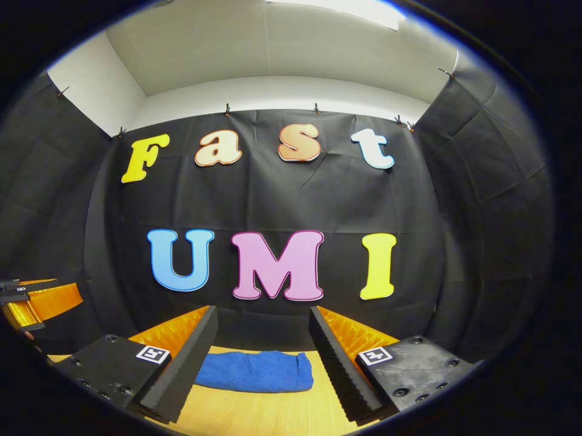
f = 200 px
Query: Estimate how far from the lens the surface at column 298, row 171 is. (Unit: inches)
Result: Estimated at 32.1in.
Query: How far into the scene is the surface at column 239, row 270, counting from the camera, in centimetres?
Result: Estimated at 69.9cm.
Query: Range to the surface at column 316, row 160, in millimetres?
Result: It's about 837mm away.
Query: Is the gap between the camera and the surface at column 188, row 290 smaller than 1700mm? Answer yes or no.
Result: Yes
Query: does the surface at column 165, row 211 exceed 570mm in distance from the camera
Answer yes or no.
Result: Yes
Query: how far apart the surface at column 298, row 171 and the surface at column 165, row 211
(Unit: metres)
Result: Around 0.623m, point to point.
